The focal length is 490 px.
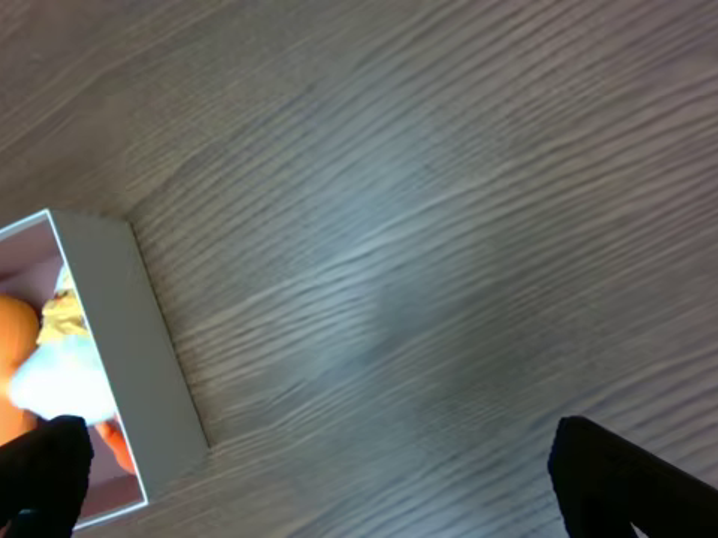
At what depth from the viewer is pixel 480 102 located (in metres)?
0.346

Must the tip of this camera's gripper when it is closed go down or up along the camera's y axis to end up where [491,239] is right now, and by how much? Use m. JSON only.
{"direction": "up", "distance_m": 0.055}

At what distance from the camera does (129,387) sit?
29.4 cm

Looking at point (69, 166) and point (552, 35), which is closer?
point (552, 35)

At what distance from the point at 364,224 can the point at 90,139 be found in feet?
0.777

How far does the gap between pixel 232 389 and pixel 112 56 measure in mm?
286

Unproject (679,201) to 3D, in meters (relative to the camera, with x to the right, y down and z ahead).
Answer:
(0.206, -0.044, 0.332)

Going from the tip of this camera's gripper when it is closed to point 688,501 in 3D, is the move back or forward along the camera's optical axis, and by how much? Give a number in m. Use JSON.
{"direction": "back", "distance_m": 0.029}

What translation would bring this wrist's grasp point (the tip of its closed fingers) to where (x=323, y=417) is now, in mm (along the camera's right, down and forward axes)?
(-17, 75, 261)

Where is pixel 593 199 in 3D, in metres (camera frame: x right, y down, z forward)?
(0.154, -0.046, 0.338)

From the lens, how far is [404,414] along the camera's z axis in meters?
0.349

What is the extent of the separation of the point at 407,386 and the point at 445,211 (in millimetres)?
126

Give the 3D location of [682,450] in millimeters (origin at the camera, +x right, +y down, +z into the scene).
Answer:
(207, 117, 331)

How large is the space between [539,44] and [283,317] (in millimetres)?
262

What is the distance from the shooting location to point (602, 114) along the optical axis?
13.28 inches

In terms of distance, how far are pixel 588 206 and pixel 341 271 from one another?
17.2cm

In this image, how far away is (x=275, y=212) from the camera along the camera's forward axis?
36.0 centimetres

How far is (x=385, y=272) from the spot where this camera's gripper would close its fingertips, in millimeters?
260

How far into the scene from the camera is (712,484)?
0.330m

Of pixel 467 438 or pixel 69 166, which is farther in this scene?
pixel 69 166

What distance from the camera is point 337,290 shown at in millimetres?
355

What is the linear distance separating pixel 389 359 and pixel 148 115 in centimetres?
26.7

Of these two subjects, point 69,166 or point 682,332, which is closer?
point 682,332

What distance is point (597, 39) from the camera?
0.338 m

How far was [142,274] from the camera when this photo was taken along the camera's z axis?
0.361 m
